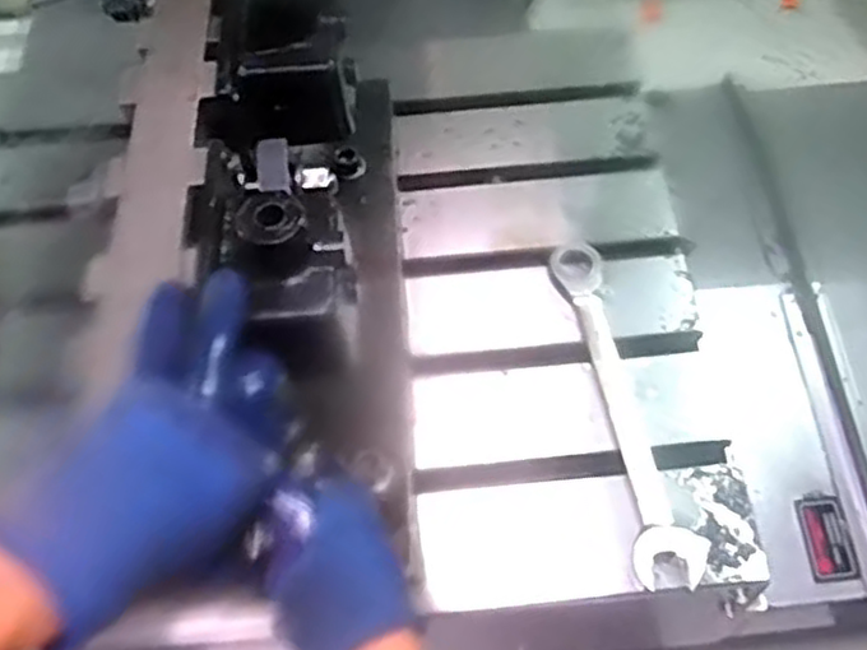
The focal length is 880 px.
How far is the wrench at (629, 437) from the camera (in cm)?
70.3
